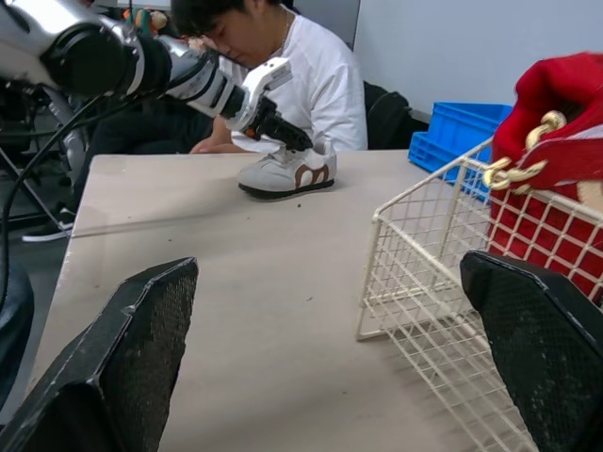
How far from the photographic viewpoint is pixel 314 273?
0.358 metres

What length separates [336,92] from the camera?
0.843 metres

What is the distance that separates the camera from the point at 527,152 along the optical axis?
0.658ft

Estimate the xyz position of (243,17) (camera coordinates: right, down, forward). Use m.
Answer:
(-0.132, -0.480, 0.824)

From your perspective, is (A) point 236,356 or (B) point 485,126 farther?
(B) point 485,126

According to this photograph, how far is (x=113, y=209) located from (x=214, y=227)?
13.1 centimetres

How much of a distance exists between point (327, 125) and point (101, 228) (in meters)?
0.580

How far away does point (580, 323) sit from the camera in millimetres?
62

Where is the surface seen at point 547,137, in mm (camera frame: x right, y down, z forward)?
(122, -46, 181)

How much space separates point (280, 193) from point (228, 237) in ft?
0.415

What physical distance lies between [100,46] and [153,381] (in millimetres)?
306

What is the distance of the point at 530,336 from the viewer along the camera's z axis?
0.238 ft

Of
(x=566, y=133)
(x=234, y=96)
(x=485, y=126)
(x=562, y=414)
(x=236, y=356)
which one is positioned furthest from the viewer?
(x=485, y=126)

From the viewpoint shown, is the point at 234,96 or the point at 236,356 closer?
the point at 236,356

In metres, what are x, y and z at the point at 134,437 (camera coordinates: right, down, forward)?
(-0.029, 0.036, 0.063)

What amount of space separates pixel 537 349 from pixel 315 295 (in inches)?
10.32

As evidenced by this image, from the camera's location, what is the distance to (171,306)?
8.1cm

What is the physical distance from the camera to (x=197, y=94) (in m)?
0.392

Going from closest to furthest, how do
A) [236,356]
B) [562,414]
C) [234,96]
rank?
[562,414] < [236,356] < [234,96]

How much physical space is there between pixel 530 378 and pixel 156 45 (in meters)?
0.377

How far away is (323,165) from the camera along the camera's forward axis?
0.525 meters

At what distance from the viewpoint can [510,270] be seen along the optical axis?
8.0 cm

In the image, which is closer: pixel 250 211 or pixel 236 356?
pixel 236 356
